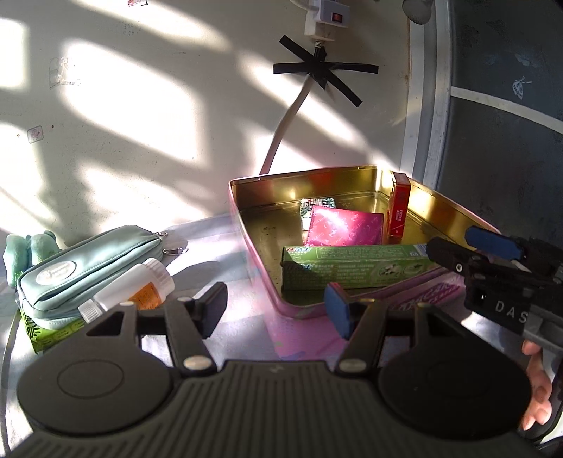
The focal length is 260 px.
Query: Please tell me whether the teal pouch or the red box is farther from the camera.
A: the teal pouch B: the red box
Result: B
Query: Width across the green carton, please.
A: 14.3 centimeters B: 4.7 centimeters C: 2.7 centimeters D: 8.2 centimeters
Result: B
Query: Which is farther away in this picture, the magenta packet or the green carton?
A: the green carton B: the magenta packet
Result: B
